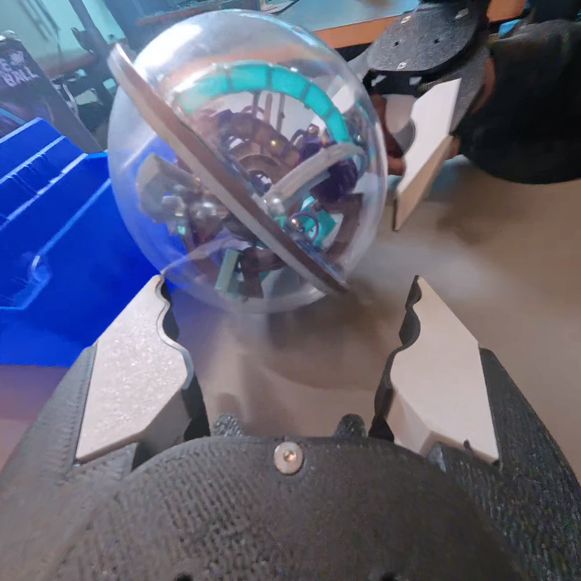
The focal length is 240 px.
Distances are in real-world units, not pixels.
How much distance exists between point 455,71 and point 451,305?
0.157m

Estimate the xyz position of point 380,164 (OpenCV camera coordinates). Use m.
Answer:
(0.042, -0.059, 0.115)

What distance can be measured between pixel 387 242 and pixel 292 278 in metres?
0.150

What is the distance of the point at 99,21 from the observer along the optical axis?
4.059m

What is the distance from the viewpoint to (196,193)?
8.9 centimetres

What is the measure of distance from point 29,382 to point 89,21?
69.3 cm

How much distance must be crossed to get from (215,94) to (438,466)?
0.423 feet

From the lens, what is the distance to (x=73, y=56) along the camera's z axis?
1.387m

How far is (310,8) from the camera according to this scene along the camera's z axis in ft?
2.450

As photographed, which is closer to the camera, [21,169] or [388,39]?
[388,39]

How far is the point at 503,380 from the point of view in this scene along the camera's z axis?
2.78 inches

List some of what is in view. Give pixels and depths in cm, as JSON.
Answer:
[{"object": "beige table", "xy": [471, 298], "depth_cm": 17.7}, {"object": "dark printed box", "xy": [18, 72], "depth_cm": 27.6}, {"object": "small silver ball", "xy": [295, 222], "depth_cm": 9.7}, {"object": "blue plastic bin", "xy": [47, 251], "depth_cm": 12.0}, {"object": "orange-edged desk", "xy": [345, 34], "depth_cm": 50.5}, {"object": "maze ball", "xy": [245, 188], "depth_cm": 7.6}]

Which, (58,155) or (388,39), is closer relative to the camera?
(388,39)

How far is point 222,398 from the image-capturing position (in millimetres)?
166

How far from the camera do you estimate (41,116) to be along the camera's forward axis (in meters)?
0.299

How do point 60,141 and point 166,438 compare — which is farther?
point 60,141

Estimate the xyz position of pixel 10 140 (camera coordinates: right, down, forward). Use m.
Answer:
(-0.304, -0.162, 0.265)

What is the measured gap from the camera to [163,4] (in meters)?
3.343
